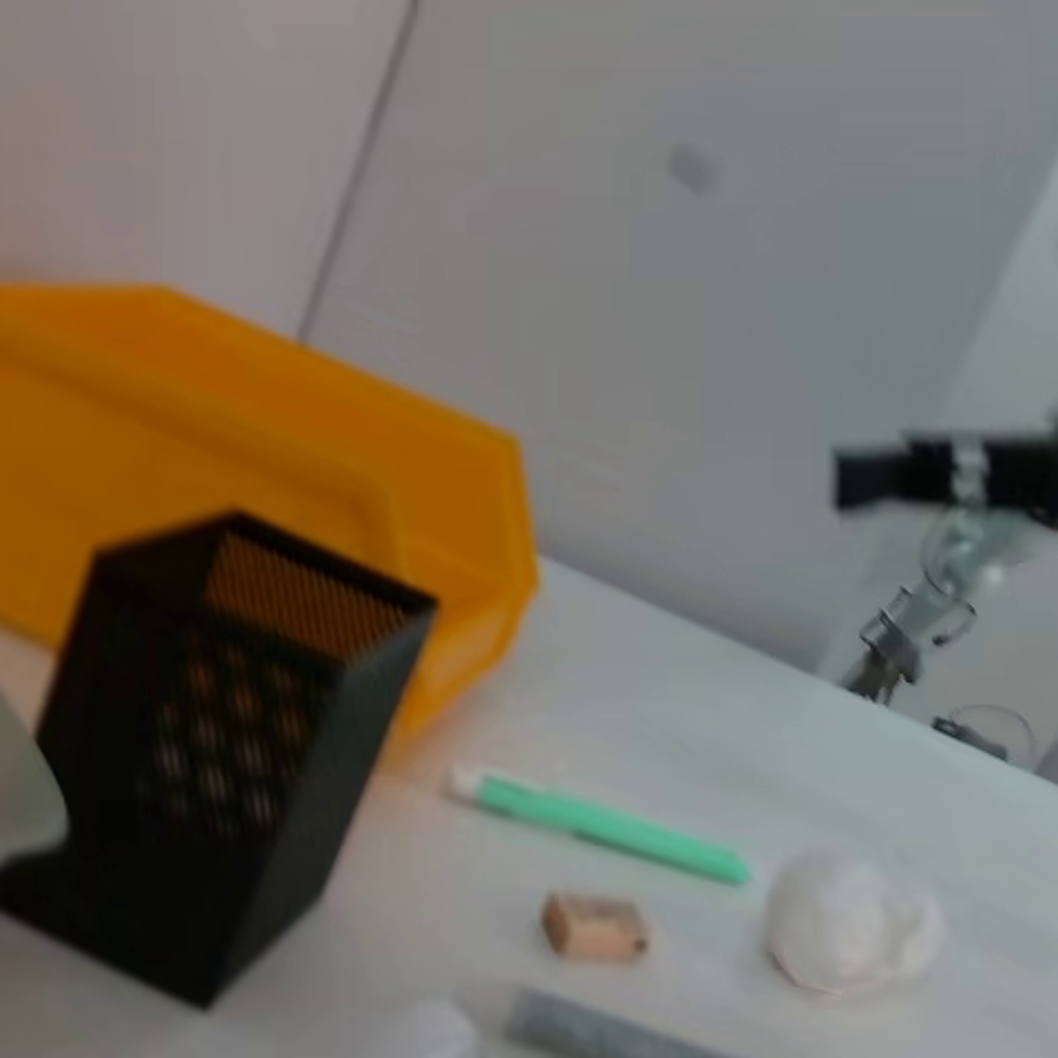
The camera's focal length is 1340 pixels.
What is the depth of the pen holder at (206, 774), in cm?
37.5
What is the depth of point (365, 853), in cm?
46.1
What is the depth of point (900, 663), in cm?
213.6
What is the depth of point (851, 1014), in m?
0.486
